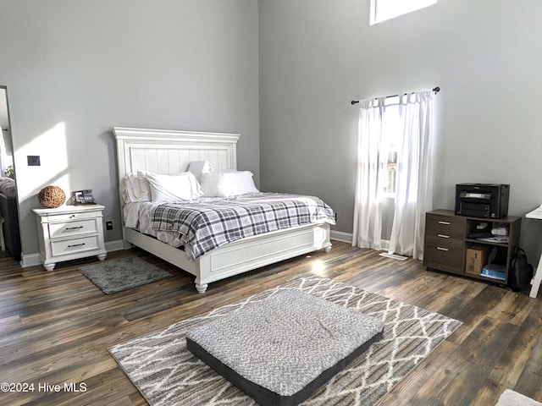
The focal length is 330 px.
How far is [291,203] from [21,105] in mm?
3079

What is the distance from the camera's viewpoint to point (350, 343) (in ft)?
6.25

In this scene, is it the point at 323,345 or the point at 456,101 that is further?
the point at 456,101

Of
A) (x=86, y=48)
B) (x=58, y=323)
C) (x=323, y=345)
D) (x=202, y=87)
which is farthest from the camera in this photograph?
(x=202, y=87)

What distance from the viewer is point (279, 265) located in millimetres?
3699

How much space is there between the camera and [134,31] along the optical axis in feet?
13.8

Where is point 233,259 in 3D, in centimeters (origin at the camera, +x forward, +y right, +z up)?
(316, -36, -54)

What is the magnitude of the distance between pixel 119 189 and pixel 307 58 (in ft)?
10.5

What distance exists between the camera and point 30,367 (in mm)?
1885

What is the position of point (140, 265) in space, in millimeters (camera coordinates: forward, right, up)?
(3635, -1448, -689)

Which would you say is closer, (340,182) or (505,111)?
(505,111)

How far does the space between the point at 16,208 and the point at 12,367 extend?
8.47 feet

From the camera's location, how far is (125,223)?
4137 mm

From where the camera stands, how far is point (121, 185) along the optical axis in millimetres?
4199

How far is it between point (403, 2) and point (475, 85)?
1.41 m

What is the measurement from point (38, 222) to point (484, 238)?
4.57m

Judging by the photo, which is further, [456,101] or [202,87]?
[202,87]

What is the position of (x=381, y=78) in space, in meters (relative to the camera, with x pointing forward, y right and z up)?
(4.05, 1.36, 1.54)

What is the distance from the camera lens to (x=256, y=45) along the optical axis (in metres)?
5.54

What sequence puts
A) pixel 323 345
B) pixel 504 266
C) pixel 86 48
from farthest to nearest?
1. pixel 86 48
2. pixel 504 266
3. pixel 323 345

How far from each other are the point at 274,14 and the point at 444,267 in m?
4.43

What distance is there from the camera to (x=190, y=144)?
478 centimetres

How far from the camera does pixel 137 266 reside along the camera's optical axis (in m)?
3.58
